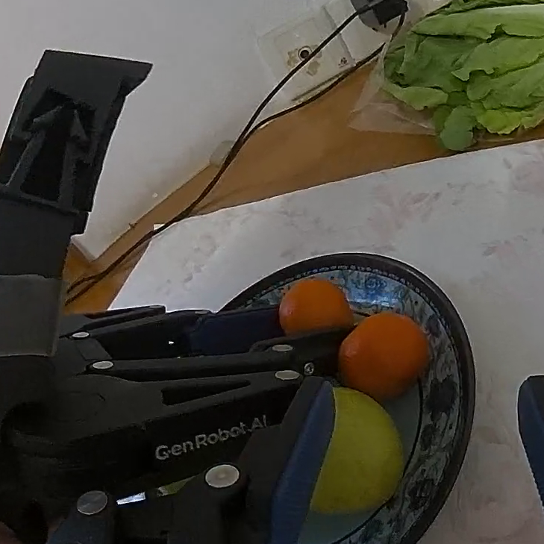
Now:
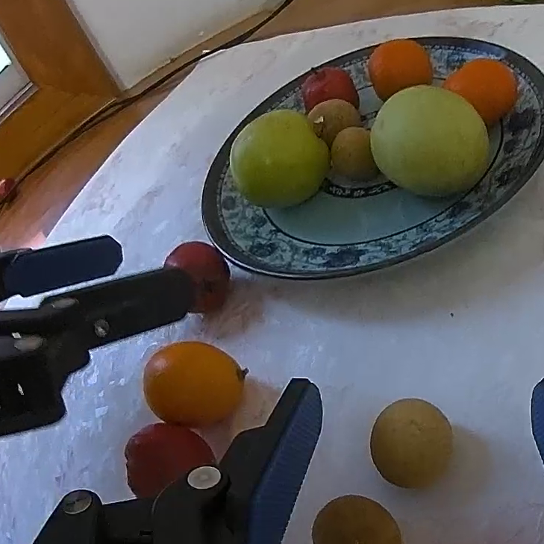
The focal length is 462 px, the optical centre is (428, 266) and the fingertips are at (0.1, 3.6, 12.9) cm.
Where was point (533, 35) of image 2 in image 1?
[473, 210]
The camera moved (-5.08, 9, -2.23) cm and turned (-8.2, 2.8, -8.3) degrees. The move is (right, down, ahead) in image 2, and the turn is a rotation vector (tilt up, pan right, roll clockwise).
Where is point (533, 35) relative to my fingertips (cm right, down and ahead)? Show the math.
Same point in image 1: (473, 210)
Lens distortion: too large to triangulate
Depth ≈ 27.1 cm
Right of the camera ≈ 6.9 cm
Down from the camera ≈ -15.2 cm
From the fingertips = (right, down, depth) - fingertips = (6.9, -15.2, 27.1) - (0.1, 3.6, 12.9) = (6.8, -18.8, 14.2) cm
Between the fingers? no
